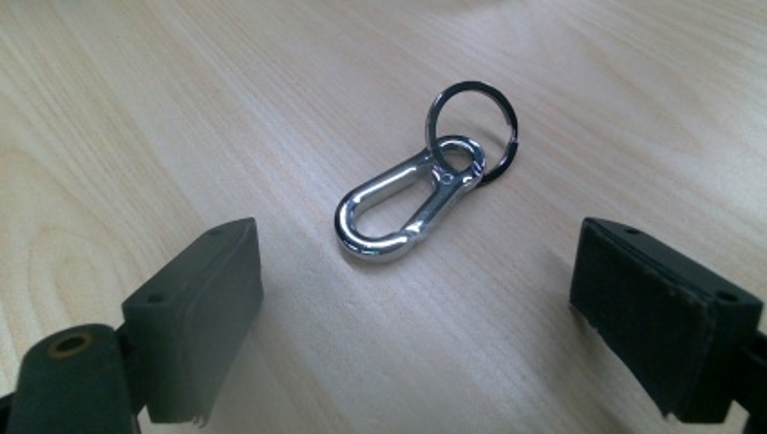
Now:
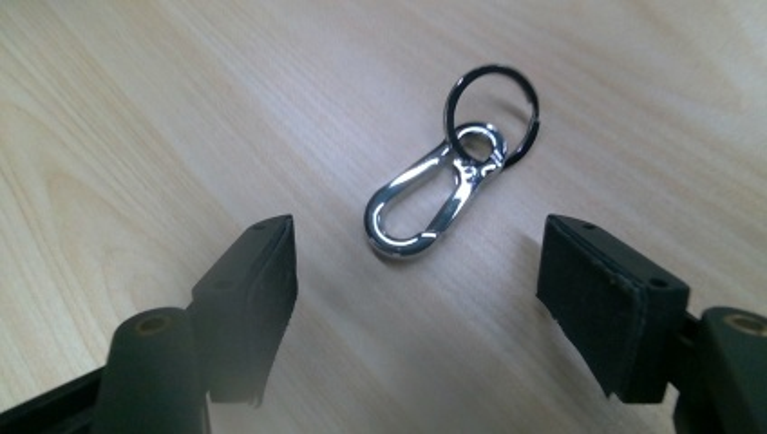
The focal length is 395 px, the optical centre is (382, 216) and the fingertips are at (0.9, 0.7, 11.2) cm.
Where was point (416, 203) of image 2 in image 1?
[390, 208]
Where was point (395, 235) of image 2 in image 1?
[366, 236]
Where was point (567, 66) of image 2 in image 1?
[542, 103]
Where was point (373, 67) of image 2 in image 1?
[360, 87]
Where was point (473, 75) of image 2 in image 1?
[455, 89]
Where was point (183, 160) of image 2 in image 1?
[153, 148]
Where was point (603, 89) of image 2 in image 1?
[576, 125]
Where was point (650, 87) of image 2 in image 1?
[618, 129]
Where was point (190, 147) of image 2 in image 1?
[164, 137]
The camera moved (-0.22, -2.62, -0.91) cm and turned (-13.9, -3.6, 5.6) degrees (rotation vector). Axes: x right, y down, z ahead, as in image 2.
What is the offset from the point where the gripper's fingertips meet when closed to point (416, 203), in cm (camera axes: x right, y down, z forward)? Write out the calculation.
In image 1: (390, 208)
Lens distortion: small
Without the rotation = (390, 208) rotated by (13.9, 3.6, -5.6) degrees = (410, 108)
Parallax in y = 108 - 203 = -95 px
Pixels from centre = 108 - 216 = -108 px
Depth = (focal length · move down - pixels from centre · move ahead) / parallax = (395 · (-2.62) - (-108) · (-0.91)) / (-95) = (-1034.9 - 98.28) / (-95) = -1133.18 / (-95) = 11.9 cm
Right of the camera = (x - centre x) · depth / focal length = (416 - 382) · 11.9 / 395 = 1.0 cm
Down from the camera = (y - centre y) · depth / focal length = (203 - 216) · 11.9 / 395 = -0.4 cm
From the fingertips = (right, down, depth) - fingertips = (1.0, -0.4, 11.9) - (0.9, 0.7, 11.2) = (0.1, -1.1, 0.7) cm
Is that point where the fingertips would close? maybe
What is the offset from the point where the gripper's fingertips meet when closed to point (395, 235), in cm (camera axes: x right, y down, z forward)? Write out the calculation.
In image 1: (366, 236)
Lens distortion: small
Without the rotation = (366, 236) rotated by (13.9, 3.6, -5.6) degrees = (388, 140)
Parallax in y = 140 - 235 = -95 px
Pixels from centre = 140 - 216 = -76 px
Depth = (focal length · move down - pixels from centre · move ahead) / parallax = (395 · (-2.62) - (-76) · (-0.91)) / (-95) = (-1034.9 - 69.16) / (-95) = -1104.06 / (-95) = 11.6 cm
Right of the camera = (x - centre x) · depth / focal length = (395 - 382) · 11.6 / 395 = 0.4 cm
Down from the camera = (y - centre y) · depth / focal length = (235 - 216) · 11.6 / 395 = 0.6 cm
From the fingertips = (right, down, depth) - fingertips = (0.4, 0.6, 11.6) - (0.9, 0.7, 11.2) = (-0.5, -0.1, 0.4) cm
Is that point where the fingertips would close? yes
